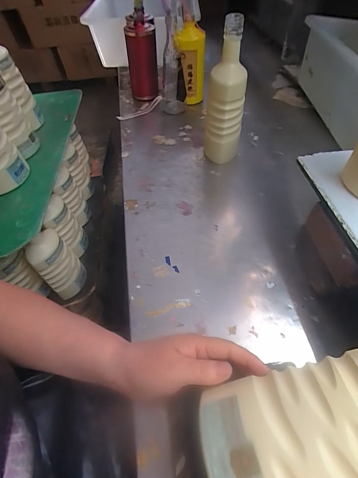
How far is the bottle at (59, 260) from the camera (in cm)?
62.9
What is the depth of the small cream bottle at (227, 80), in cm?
53.2
